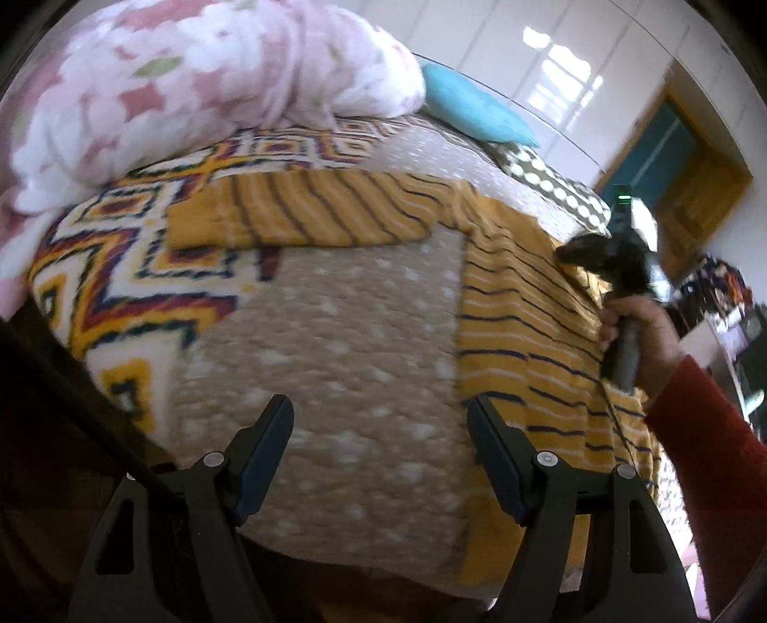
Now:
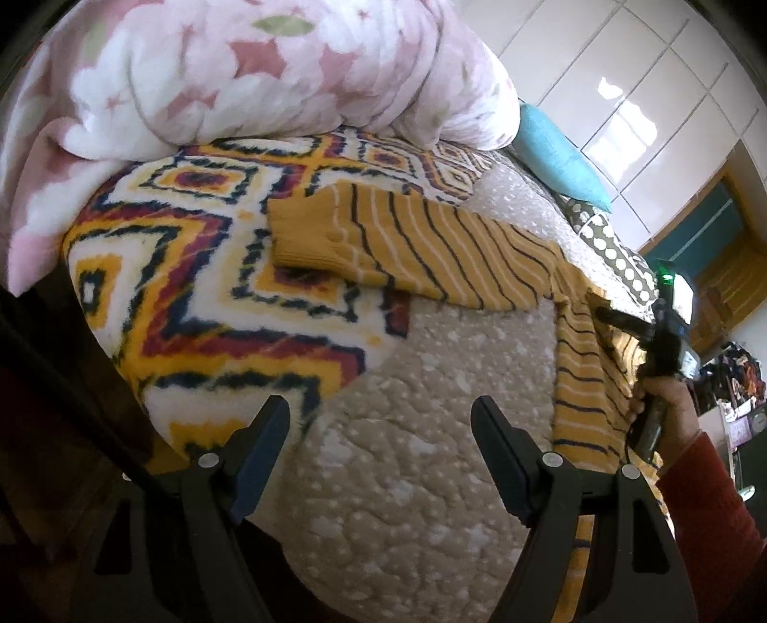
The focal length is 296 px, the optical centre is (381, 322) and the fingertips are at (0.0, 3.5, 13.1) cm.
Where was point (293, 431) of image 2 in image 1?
[172, 359]
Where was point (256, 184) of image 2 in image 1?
[161, 197]
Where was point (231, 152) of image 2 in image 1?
[142, 178]
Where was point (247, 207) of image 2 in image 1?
[152, 216]
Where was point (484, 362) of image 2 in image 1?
[359, 289]
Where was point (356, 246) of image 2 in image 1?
[234, 221]
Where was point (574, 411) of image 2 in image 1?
[482, 323]
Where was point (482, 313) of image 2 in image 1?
[362, 249]
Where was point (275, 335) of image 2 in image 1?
[167, 296]
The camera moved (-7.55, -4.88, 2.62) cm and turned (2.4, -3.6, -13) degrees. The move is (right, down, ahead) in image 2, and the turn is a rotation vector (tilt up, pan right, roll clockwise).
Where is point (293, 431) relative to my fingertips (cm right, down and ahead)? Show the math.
In image 1: (172, 359)
Lens distortion: too large to triangulate
Depth by eye ≈ 12.3 cm
Right of the camera ≈ -4.0 cm
Down from the camera ≈ 4.9 cm
From the fingertips = (right, down, depth) - fingertips = (-4.0, 4.9, 12.3) - (0.0, 3.5, 13.1) = (-4.0, 1.4, -0.8) cm
Between the fingers? maybe
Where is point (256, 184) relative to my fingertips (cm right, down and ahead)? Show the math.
In image 1: (161, 197)
Lens distortion: too large to triangulate
Depth by eye ≈ 21.7 cm
Right of the camera ≈ -10.7 cm
Down from the camera ≈ -11.8 cm
From the fingertips = (right, down, depth) - fingertips = (-10.7, -11.8, 21.7) - (0.0, 3.5, 13.1) = (-10.7, -15.3, 8.6) cm
Between the fingers? no
